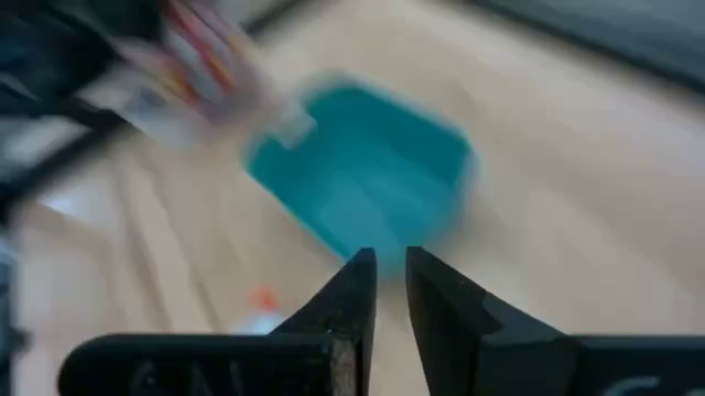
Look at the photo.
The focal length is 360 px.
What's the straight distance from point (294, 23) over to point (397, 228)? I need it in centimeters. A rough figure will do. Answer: 44 centimeters
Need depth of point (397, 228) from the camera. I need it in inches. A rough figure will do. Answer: 14 inches
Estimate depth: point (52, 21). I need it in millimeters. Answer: 469 millimeters
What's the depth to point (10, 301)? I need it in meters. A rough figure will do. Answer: 0.45 meters
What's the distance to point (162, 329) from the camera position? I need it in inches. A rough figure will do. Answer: 14 inches
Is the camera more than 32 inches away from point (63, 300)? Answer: no
